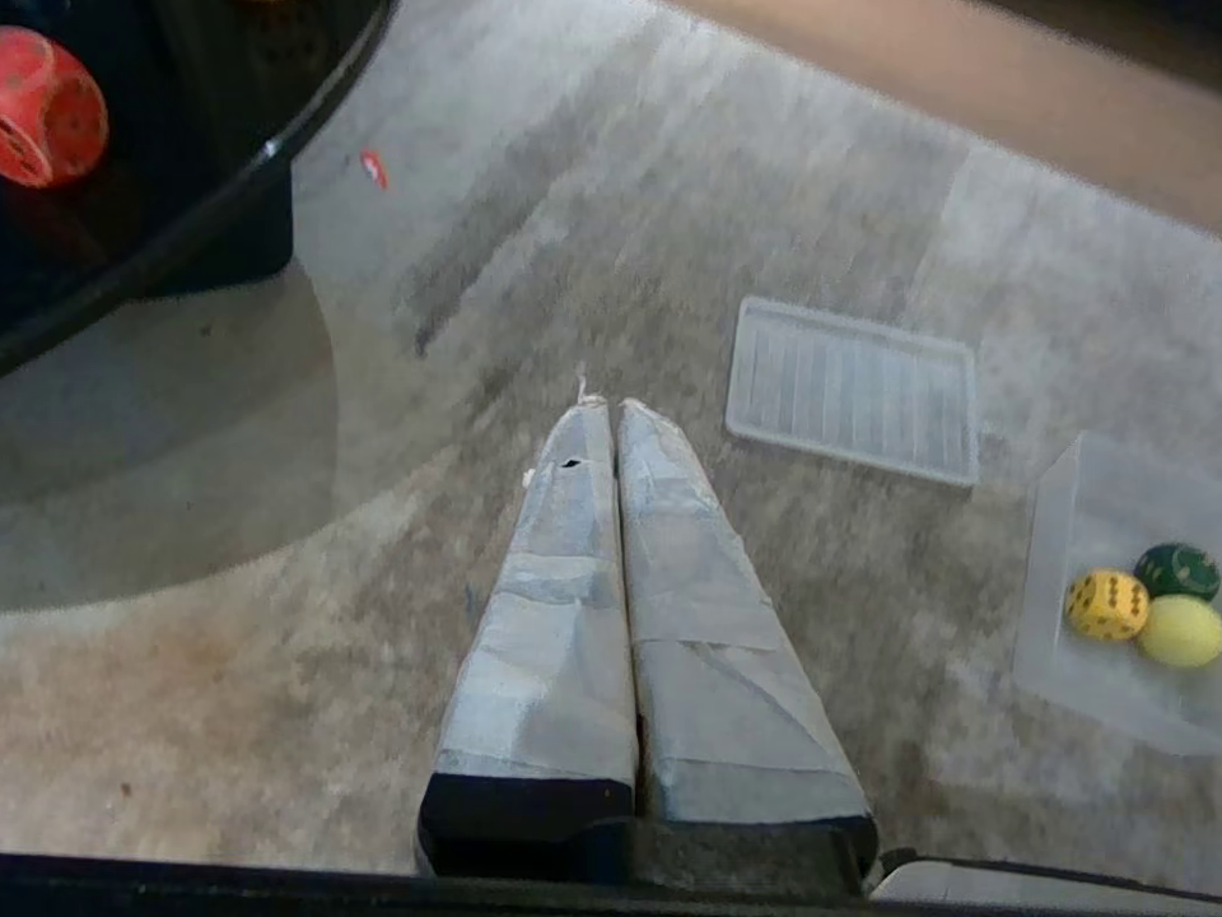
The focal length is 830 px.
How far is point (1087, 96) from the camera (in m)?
1.193
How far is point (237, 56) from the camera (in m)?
0.440
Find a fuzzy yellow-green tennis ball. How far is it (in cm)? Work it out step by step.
Pixel: (1185, 632)
Edges: (1171, 665), (1198, 598)
Span in pixels = sqrt((1198 - 1171)^2 + (665 - 598)^2) = 72 px
True span: about 6.5 cm
Depth = focal length * true span / span in pixels = 830 * 6.5 / 72 = 74.9 cm
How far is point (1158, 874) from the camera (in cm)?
68.6
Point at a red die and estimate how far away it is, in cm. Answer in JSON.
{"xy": [19, 97], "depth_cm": 35.3}
